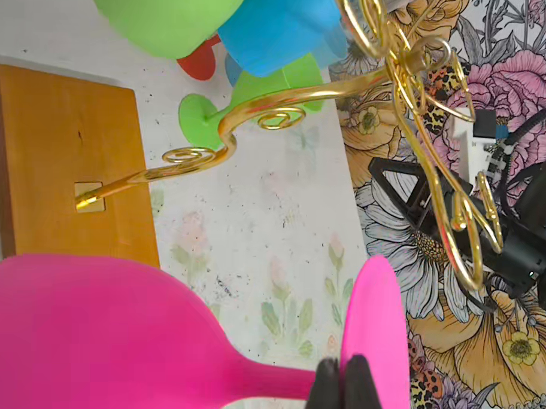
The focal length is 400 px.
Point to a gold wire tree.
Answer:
[381,57]

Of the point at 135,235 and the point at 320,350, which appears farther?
the point at 320,350

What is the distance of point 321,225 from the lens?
28.52 inches

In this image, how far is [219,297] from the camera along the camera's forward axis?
51.5 centimetres

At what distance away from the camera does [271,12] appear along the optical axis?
0.986 ft

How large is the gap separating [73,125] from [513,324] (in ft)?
2.598

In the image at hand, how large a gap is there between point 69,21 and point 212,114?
188 millimetres

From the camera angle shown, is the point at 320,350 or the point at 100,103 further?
the point at 320,350

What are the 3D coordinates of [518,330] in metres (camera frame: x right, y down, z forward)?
(0.479, 0.231, 0.746)

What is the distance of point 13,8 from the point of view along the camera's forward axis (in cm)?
39.4

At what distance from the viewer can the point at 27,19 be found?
401 mm

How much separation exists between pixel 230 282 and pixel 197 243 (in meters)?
0.068

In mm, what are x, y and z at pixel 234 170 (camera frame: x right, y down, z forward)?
(-48, -47, 578)

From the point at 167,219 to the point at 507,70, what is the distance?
0.687 metres

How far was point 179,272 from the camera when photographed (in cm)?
47.9

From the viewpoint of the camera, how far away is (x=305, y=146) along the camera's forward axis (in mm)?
738

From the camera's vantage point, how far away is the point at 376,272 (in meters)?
0.117

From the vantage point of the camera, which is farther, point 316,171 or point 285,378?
point 316,171
